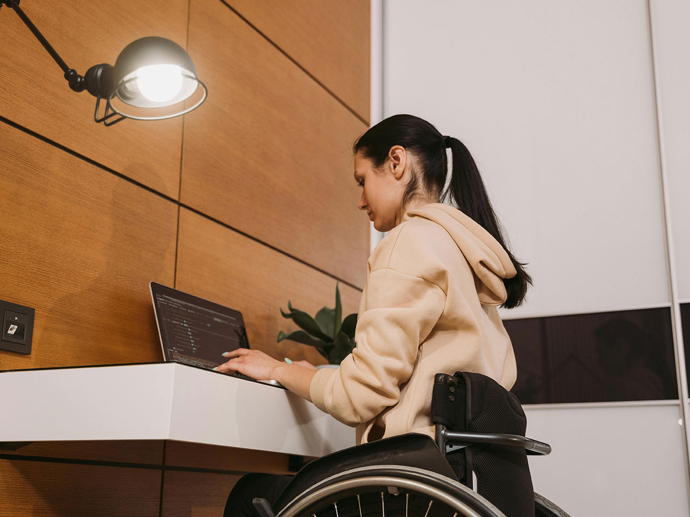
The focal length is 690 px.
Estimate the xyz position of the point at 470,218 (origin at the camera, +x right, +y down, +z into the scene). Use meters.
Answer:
(0.25, -0.08, 1.38)

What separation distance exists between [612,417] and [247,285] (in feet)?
4.73

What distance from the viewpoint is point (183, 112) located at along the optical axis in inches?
61.1

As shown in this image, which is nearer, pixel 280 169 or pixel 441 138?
pixel 441 138

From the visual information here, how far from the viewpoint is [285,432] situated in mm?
1441

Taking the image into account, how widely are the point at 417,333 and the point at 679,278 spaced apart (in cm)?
176

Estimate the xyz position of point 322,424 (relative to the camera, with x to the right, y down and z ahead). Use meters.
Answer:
(-0.05, 0.38, 1.59)

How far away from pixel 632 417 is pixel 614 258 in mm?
596

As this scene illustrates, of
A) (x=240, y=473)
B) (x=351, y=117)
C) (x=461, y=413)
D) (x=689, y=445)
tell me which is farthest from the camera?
(x=351, y=117)

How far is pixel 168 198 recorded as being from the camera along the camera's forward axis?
1.92m

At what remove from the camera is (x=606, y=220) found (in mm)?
2730

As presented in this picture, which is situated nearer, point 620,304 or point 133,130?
point 133,130

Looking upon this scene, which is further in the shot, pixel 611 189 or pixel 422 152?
pixel 611 189

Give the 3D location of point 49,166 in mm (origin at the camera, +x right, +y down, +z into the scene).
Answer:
(-673, -209, 1570)

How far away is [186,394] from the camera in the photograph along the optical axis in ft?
3.81

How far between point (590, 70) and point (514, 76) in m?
0.32

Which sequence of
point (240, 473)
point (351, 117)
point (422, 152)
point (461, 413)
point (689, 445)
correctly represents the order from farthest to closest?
point (351, 117) → point (689, 445) → point (240, 473) → point (422, 152) → point (461, 413)

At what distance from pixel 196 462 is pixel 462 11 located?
7.81ft

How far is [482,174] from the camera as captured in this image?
306cm

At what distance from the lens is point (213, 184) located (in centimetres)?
210

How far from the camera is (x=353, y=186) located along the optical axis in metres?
2.94

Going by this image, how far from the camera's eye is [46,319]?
1.50 m

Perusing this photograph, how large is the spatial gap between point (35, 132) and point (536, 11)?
2.31m
